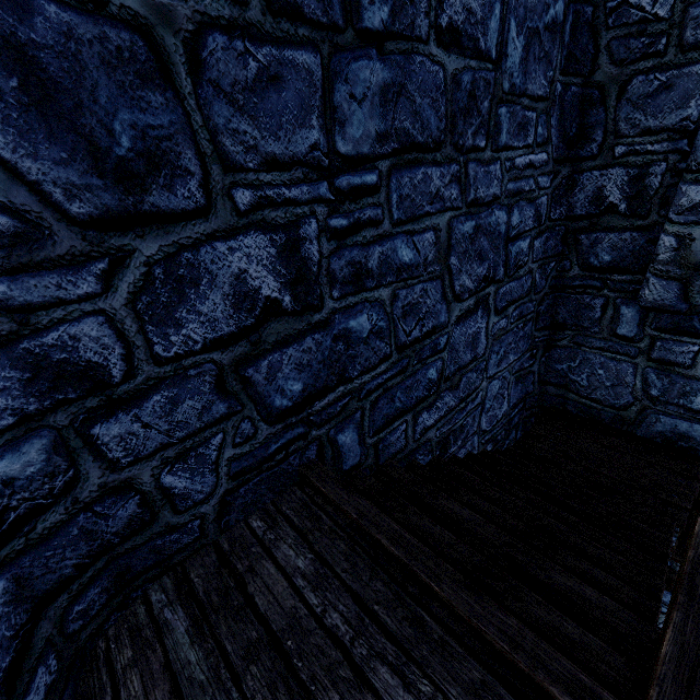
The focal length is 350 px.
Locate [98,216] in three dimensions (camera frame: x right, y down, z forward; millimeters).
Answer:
(-1041, -556, 1452)

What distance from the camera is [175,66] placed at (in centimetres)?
150

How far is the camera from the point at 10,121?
1.23 metres

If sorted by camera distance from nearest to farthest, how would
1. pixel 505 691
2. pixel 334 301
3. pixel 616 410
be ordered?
1. pixel 505 691
2. pixel 334 301
3. pixel 616 410

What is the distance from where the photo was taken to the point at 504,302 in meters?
4.18

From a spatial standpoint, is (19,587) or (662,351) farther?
(662,351)

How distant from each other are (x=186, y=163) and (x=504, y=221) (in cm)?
320

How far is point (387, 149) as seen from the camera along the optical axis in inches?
93.9

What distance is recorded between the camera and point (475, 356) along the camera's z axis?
4023 millimetres

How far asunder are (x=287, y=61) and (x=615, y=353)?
5.13 m

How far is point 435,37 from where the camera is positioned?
7.93 ft

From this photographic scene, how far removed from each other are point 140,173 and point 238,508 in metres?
1.99

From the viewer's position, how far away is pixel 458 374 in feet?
12.7

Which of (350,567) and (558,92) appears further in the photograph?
(558,92)

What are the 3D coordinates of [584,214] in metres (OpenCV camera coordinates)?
(2.94, -1.69, 4.39)

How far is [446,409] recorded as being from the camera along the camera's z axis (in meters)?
3.90

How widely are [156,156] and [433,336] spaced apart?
2550mm

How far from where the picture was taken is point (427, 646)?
4.82 ft

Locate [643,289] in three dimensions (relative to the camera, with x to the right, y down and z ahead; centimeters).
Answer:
(345, -71, 411)

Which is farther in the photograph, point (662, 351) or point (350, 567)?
point (662, 351)

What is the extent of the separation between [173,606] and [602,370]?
5557 mm

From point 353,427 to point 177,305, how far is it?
66.6 inches

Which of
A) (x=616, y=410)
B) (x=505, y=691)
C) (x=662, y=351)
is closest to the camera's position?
(x=505, y=691)
